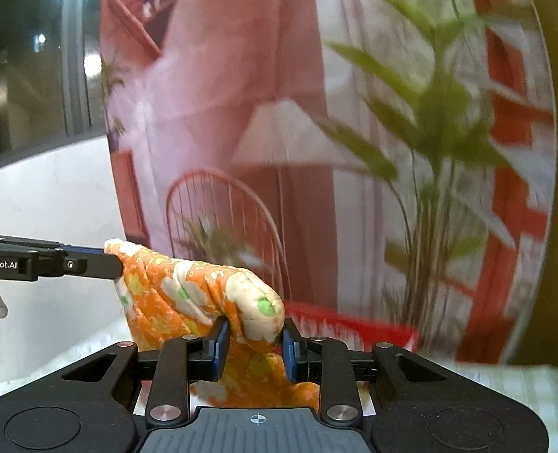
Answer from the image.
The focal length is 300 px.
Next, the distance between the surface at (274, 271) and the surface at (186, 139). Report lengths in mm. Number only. 391
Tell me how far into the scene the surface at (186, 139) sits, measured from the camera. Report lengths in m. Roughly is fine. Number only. 0.71
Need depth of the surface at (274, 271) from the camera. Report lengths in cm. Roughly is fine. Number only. 67
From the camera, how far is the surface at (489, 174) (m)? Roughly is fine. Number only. 0.39
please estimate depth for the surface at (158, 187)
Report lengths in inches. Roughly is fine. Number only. 33
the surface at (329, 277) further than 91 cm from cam nope
